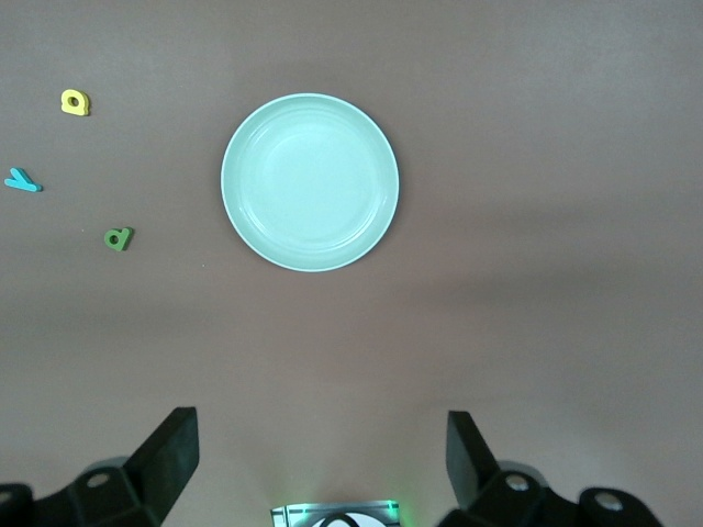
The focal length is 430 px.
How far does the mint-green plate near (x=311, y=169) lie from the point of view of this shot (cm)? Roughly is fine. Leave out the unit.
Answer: 49
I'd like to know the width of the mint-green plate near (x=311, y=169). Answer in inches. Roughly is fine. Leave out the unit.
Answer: 8
